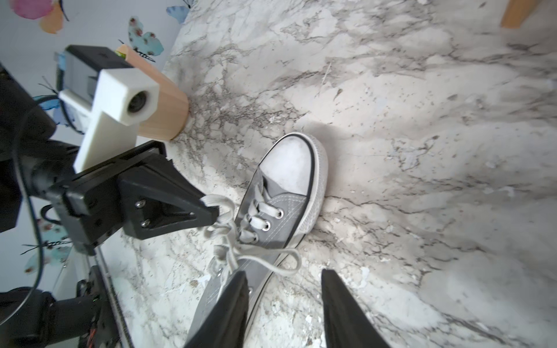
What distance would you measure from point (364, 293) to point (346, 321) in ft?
0.417

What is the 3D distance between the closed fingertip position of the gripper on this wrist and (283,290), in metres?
0.131

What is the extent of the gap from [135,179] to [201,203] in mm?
53

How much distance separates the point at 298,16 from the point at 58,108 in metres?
0.611

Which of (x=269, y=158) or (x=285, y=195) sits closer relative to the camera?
(x=285, y=195)

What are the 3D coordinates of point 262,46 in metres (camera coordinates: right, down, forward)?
(-0.028, -0.200, 0.332)

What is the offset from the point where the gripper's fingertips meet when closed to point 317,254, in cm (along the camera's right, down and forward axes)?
(3.8, 2.7, 10.4)

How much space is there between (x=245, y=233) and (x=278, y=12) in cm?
34.4

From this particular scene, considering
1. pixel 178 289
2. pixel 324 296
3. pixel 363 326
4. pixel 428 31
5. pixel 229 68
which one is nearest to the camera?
pixel 363 326

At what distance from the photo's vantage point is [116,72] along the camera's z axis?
130 mm

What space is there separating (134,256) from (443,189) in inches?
19.69

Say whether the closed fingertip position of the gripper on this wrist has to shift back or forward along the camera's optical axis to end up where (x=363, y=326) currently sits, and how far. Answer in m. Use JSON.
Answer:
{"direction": "back", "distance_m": 0.032}

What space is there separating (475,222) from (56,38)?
795 millimetres

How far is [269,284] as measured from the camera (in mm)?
218

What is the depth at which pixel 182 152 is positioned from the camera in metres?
0.384

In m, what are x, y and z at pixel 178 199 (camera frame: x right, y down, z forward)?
(-0.086, 0.021, 0.166)

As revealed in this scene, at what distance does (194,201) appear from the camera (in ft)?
0.554

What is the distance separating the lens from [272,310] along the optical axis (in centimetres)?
20.9

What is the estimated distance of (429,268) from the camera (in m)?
0.151

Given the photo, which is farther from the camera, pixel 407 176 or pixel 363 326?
pixel 407 176

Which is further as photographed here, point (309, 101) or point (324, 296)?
point (309, 101)

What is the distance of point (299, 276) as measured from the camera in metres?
0.203

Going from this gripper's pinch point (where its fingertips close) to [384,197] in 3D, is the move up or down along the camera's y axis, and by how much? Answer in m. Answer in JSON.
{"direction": "up", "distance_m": 0.030}

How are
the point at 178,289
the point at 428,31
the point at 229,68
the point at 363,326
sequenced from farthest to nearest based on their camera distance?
1. the point at 229,68
2. the point at 178,289
3. the point at 428,31
4. the point at 363,326

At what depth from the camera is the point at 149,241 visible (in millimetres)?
369

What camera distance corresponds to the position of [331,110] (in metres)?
0.231

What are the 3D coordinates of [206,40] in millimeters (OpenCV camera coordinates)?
(-171, -287, 452)
